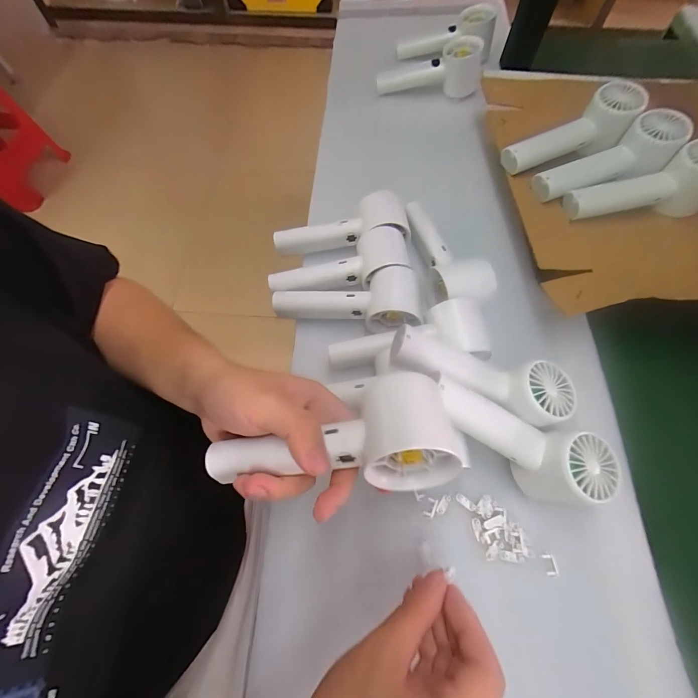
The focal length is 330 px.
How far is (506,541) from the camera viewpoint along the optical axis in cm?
28.5

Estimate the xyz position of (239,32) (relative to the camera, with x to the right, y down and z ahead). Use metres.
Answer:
(-0.569, -1.642, 1.716)

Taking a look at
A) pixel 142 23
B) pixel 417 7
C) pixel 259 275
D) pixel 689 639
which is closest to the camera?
pixel 689 639

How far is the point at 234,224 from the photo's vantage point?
209.5cm

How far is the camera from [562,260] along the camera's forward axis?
0.352m

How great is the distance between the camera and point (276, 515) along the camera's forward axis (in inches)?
12.09

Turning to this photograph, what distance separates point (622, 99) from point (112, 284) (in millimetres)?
590

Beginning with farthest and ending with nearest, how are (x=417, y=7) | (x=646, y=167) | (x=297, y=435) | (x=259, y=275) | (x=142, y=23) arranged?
(x=259, y=275) > (x=142, y=23) > (x=417, y=7) > (x=646, y=167) > (x=297, y=435)

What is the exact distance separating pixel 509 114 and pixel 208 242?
2.120 m

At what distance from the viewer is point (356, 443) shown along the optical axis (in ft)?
0.682

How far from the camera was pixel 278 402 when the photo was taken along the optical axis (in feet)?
0.661

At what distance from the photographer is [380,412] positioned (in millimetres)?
213

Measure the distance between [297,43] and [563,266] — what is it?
7.683ft

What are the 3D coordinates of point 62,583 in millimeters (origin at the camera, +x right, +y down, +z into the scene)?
(-175, 143, 202)

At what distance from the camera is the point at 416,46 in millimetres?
566

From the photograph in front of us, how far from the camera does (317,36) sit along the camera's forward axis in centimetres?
189.9

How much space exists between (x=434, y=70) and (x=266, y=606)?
733mm

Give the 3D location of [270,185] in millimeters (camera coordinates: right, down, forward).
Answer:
(-436, -909, 1834)

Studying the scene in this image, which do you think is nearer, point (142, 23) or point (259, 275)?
point (142, 23)

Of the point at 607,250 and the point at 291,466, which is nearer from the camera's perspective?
the point at 291,466

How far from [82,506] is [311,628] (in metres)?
0.197

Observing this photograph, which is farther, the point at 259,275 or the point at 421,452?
the point at 259,275

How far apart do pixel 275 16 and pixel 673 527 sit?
253.0 cm
